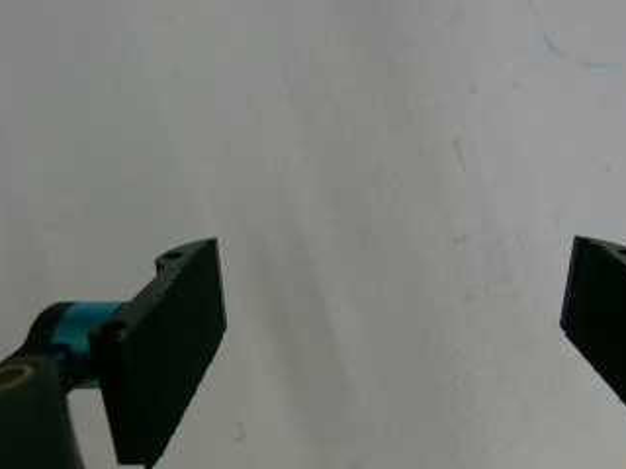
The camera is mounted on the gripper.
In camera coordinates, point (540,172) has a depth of 20.0 cm.
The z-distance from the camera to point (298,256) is 18.6 cm.
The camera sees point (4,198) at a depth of 17.4 cm.
